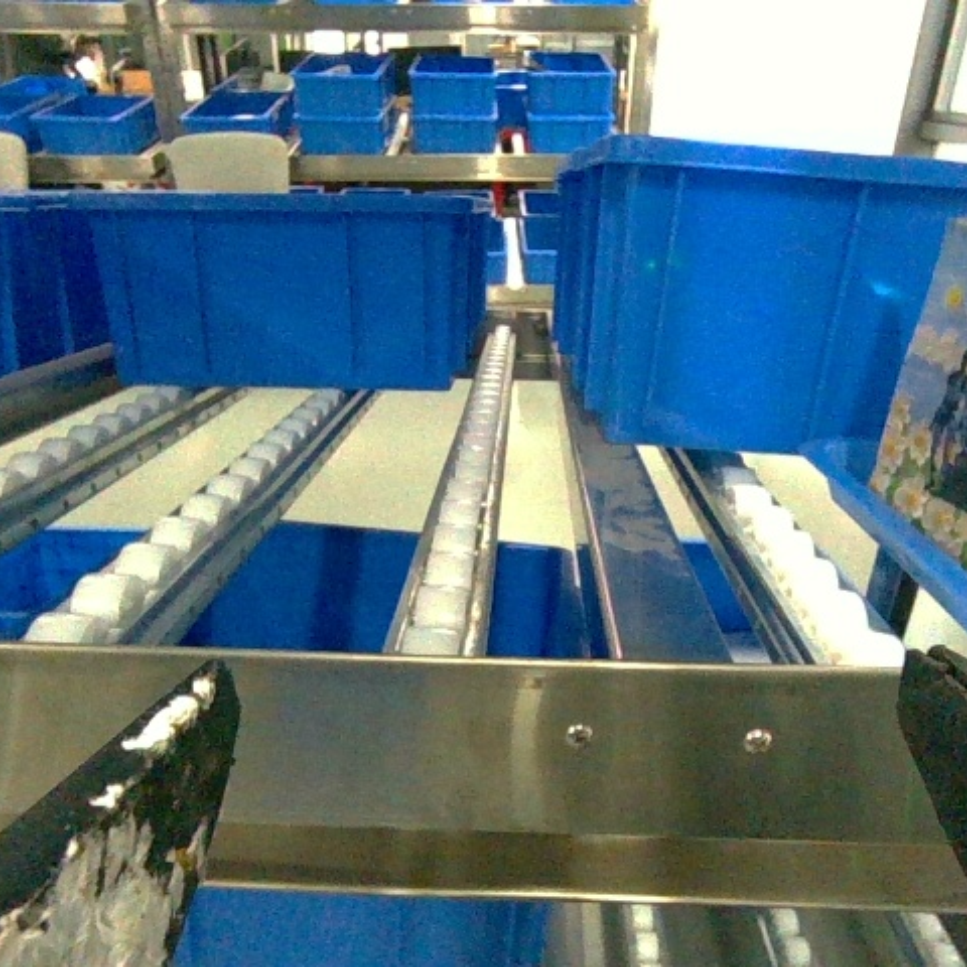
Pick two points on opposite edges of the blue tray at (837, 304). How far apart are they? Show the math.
Real size ≈ 15.6 cm
Endpoints: (827, 436), (849, 155)
Apparent size = √((849 - 827)² + (436 - 155)²) = 282 px
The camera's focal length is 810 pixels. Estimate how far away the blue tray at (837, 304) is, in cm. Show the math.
Depth = focal length × real size / apparent size = 810 × 15.6 / 282 = 44.8 cm
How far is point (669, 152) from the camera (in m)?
0.420
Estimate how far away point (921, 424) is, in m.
0.386
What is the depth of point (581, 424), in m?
0.532
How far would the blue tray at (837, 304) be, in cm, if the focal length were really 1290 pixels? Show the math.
Depth = focal length × real size / apparent size = 1290 × 15.6 / 282 = 71.4 cm
